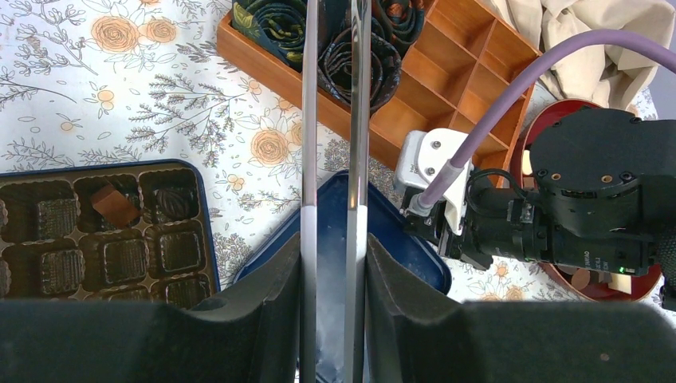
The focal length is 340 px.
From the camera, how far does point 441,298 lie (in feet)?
0.263

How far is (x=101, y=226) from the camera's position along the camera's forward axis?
0.262 meters

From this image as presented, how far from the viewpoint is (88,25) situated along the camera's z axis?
0.320m

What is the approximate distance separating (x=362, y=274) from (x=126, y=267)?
22.3 cm

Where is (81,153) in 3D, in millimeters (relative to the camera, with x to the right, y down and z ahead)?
(-227, -37, 298)

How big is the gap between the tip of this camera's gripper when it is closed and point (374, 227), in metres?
0.234

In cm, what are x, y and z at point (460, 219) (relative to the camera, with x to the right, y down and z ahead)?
(9.0, 1.8, 25.7)

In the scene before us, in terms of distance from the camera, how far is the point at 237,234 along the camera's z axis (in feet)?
1.083

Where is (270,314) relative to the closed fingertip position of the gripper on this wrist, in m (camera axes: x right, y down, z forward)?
(-0.013, 0.007, -0.076)

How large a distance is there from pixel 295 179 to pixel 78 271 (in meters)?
0.197

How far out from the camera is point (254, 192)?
0.344 meters

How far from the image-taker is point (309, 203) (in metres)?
0.120

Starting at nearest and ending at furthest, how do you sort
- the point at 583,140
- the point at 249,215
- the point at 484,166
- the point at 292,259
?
the point at 292,259 < the point at 583,140 < the point at 249,215 < the point at 484,166

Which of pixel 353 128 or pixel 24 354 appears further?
pixel 353 128

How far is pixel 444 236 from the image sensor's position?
0.863 ft

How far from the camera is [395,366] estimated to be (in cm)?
6.5

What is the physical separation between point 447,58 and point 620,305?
0.462 m

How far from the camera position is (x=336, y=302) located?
1.139 feet

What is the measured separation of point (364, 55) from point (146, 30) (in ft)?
1.036

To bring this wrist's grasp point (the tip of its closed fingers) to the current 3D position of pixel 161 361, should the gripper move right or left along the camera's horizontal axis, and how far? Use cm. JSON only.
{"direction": "left", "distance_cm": 1.7}

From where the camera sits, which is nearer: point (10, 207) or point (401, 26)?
point (10, 207)

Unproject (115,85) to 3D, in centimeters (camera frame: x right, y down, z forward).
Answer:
(-21.1, -10.3, 31.8)

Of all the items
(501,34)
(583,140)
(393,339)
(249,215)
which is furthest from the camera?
(501,34)

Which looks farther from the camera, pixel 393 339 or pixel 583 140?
pixel 583 140

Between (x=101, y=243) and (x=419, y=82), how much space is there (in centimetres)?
34.1

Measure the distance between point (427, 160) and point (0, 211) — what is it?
295mm

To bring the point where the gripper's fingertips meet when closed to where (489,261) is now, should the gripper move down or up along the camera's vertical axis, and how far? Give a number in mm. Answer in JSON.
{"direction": "down", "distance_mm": 40}
